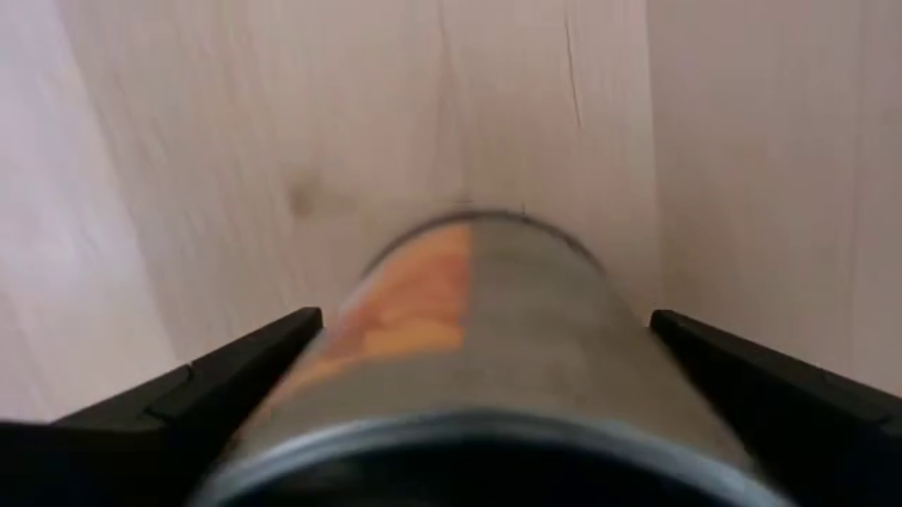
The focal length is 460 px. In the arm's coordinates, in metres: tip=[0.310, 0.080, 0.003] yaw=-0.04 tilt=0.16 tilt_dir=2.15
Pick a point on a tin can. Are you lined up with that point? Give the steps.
Tin can: at (486, 387)
Going straight down, the gripper lands at: (493, 328)
Gap right in the image ≈ -0.002 m
Gap up in the image ≈ 0.014 m (as if seen from straight overhead; perspective puts the point's pixel below the landing spot)
Image right, in the arm's axes = (cos(yaw), sin(yaw)) = (cos(-0.04), sin(-0.04)) = (0.999, -0.040)
Image up, in the arm's axes = (-sin(yaw), cos(yaw)) = (0.040, 0.999)
Move = gap right · image right + gap up · image up = -0.002 · (0.999, -0.040) + 0.014 · (0.040, 0.999) = (-0.001, 0.014) m
Goal = tip + move = (0.310, 0.080) + (-0.001, 0.014) = (0.309, 0.094) m
Distance to move = √((-0.001)² + 0.014²) = 0.014 m
Lined up (within 0.02 m)? 0.014 < 0.02, so yes
